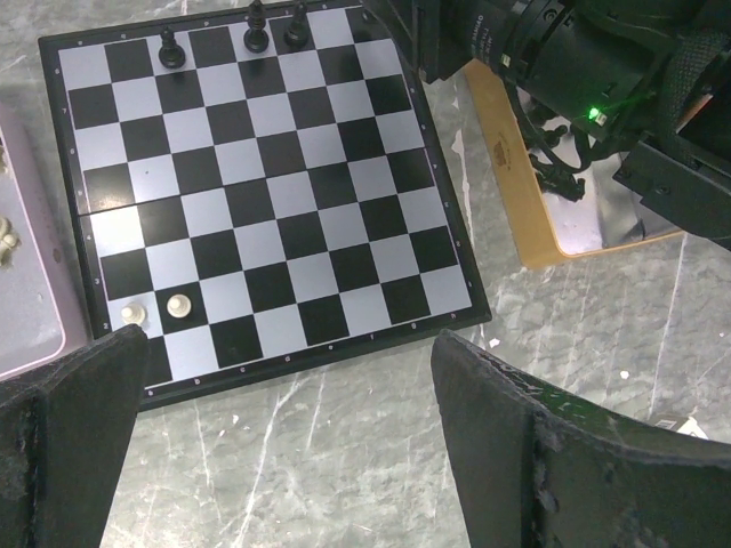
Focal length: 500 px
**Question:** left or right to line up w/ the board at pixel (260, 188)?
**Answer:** Left.

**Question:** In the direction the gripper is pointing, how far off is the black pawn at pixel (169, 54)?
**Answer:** 10.9 in.

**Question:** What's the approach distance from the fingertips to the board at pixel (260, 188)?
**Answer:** 7.9 in forward.

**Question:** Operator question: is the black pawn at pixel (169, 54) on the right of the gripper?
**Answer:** No.

